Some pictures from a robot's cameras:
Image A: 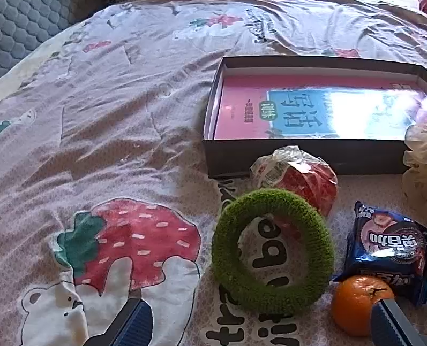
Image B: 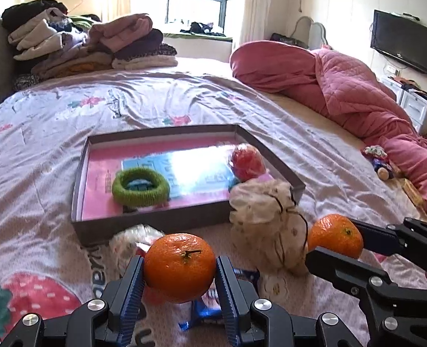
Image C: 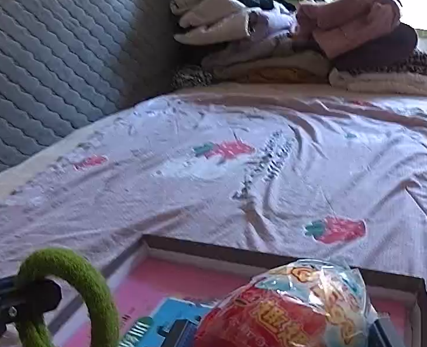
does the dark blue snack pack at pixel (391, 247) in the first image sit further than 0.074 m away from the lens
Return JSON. {"result": true}
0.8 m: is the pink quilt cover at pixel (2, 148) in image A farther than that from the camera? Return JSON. {"result": false}
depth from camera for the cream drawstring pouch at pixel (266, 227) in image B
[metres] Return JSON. {"result_m": 0.217}
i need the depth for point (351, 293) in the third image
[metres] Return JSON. {"result_m": 0.104}
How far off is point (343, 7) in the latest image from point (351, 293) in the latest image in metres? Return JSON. {"result_m": 1.188}
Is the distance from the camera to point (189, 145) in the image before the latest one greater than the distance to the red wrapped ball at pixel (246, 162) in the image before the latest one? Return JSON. {"result": true}
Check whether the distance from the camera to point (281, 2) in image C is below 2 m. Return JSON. {"result": true}
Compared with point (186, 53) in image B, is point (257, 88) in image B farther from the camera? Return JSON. {"result": false}
